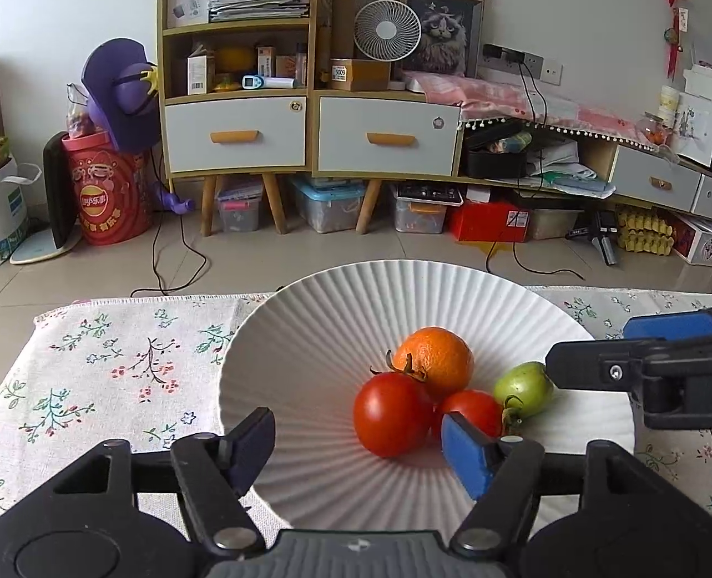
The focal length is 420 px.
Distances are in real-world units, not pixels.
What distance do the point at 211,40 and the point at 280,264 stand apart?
25.22 inches

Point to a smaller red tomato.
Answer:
[474,410]

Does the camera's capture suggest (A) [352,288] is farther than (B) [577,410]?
Yes

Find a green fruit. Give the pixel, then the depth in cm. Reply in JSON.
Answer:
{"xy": [524, 389], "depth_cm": 18.0}

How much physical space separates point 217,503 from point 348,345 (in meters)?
0.170

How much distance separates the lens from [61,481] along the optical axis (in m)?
0.065

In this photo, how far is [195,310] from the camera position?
28.5cm

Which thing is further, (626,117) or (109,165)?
(626,117)

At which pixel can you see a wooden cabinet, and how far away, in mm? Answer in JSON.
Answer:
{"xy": [310, 132], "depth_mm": 959}

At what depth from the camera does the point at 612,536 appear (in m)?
0.049

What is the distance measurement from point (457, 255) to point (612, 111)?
89.3 centimetres

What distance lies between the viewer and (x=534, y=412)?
18.1cm

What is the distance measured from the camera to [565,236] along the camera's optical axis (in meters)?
1.235

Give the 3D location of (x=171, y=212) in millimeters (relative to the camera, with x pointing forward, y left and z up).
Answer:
(1196, 578, 248)

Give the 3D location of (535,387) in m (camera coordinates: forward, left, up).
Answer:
(0.178, -0.085, -0.045)

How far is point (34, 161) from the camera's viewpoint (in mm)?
1061

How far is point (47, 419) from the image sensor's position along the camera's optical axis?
0.191 metres

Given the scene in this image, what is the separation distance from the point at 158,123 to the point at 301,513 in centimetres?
113.4

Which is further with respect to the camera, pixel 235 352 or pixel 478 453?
pixel 235 352

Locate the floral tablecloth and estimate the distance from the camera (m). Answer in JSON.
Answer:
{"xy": [110, 365], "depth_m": 0.236}

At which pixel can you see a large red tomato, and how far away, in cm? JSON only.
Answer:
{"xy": [392, 414], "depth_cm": 17.2}

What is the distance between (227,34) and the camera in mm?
914

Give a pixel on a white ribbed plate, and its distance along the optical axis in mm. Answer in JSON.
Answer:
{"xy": [316, 310], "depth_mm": 240}
